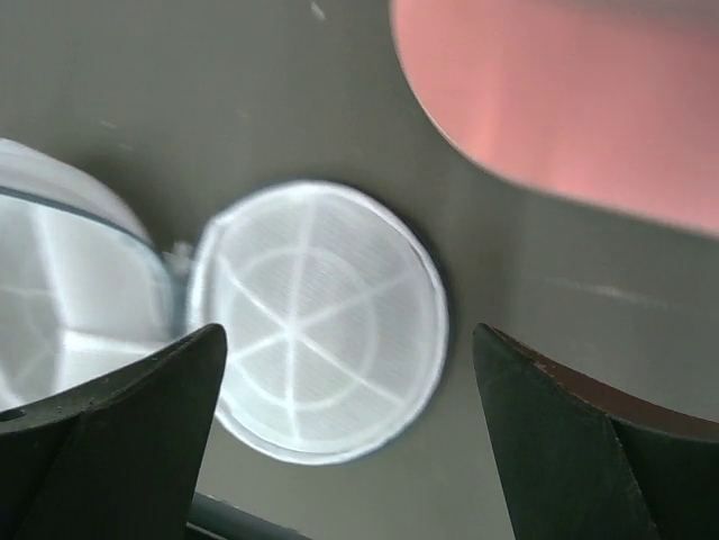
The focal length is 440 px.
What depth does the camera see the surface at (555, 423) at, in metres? 0.088 m or so.
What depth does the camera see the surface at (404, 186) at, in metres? 0.231 m or so.
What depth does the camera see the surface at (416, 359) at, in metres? 0.226 m or so.
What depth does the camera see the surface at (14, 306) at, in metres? 0.319 m or so.
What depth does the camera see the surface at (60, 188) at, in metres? 0.220 m or so.
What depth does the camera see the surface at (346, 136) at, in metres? 0.239 m or so.
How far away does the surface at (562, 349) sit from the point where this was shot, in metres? That's 0.214 m.
